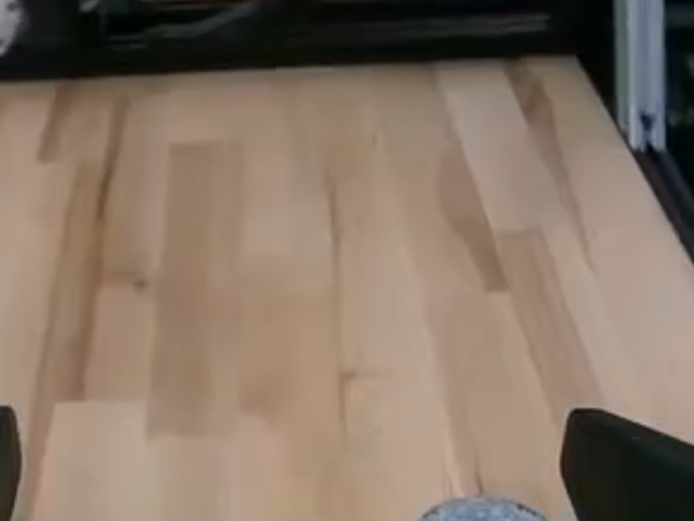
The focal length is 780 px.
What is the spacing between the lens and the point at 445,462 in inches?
13.25

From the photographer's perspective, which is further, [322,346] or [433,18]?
[433,18]

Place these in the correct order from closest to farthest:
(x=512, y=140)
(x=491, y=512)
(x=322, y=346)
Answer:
(x=491, y=512), (x=322, y=346), (x=512, y=140)

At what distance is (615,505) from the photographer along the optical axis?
3.92 inches

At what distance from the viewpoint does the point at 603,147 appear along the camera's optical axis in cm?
50.0

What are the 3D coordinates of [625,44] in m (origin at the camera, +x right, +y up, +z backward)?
(0.166, 0.130, -0.510)

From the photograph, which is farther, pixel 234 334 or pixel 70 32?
pixel 70 32

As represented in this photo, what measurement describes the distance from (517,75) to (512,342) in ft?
0.778

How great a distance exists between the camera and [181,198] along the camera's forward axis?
0.449m

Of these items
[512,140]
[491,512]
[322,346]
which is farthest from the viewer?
[512,140]

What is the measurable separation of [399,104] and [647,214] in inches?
6.49

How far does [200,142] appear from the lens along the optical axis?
1.594 feet

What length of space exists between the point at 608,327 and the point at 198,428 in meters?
0.203

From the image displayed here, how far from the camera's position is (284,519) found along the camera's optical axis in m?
0.311

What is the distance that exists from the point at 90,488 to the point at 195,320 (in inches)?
4.02

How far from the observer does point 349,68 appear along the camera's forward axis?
1.814 ft

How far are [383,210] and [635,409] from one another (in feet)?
0.547

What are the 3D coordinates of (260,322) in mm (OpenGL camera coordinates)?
(-44, -31, -385)

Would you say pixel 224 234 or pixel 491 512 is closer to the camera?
pixel 491 512

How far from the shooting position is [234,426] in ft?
1.120

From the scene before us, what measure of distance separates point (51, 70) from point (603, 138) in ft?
1.200

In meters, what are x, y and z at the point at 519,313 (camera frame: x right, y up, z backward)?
(0.083, -0.026, -0.399)

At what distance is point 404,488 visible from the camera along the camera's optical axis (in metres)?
0.326
